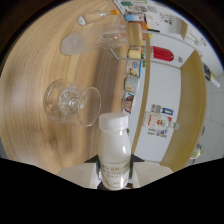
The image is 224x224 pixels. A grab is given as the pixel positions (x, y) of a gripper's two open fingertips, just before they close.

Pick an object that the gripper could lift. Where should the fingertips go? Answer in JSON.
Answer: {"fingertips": [[69, 129], [79, 78]]}

